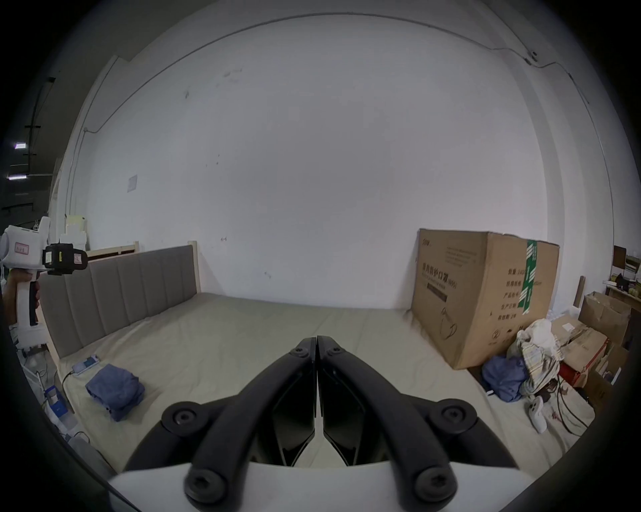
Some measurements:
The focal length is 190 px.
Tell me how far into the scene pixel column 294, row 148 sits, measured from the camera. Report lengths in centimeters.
104.6 cm
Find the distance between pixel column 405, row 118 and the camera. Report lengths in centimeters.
92.4 cm
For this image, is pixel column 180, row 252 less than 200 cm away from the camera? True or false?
true
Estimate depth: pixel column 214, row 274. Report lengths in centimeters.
123.7 cm
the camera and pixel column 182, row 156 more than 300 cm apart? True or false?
false
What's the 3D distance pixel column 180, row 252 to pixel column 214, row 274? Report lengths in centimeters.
29.9 cm
